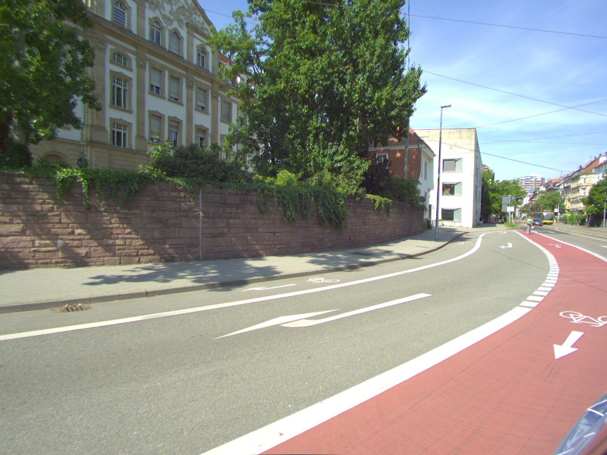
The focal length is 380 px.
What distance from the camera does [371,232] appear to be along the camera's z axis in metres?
19.6

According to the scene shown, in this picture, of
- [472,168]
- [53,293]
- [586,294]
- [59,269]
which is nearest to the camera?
[53,293]

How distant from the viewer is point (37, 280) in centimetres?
820

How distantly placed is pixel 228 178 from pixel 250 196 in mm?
974

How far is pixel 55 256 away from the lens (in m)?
9.68

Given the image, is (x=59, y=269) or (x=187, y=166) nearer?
(x=59, y=269)

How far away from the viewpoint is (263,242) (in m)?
13.4

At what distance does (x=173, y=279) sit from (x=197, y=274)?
827 millimetres

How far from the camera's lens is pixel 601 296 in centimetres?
763

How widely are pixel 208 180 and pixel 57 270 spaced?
477 cm

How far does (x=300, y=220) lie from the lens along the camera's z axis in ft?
47.8

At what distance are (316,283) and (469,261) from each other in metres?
7.72

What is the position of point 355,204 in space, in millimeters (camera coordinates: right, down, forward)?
(2440, -1024, 17713)

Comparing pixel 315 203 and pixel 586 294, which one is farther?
pixel 315 203

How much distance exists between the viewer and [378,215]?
20.3 meters

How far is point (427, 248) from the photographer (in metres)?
18.8

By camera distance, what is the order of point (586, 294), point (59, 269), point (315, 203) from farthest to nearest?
point (315, 203)
point (59, 269)
point (586, 294)

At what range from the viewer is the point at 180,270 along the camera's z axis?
391 inches

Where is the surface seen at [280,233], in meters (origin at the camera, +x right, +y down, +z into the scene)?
(-0.84, 0.22, 13.87)

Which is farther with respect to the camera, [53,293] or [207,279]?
[207,279]

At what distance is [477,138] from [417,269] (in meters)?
47.9

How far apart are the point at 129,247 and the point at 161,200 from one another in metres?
1.57

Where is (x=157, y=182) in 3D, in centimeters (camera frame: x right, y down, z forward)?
(-429, -127, 1095)
